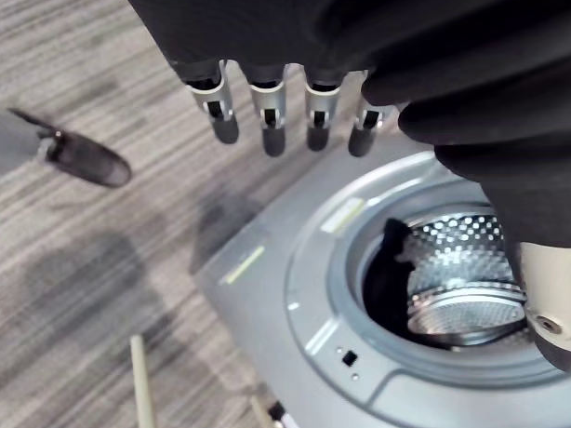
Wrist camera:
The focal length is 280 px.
**Question:** The spot at pixel x=299, y=172 vs the spot at pixel x=548, y=259: is the first one nearer the camera? Yes or no?
**Answer:** No.

**Question:** Which one is less deep in the scene, the spot at pixel x=58, y=35 or the spot at pixel x=250, y=53?
**Answer:** The spot at pixel x=250, y=53 is closer.

**Question:** Work out how far the spot at pixel x=427, y=172 is from the camera's viewpoint.
**Answer:** Maybe 50.1 cm.

**Question:** Find the depth of the spot at pixel x=94, y=2.
**Answer:** Maybe 47.2 cm.

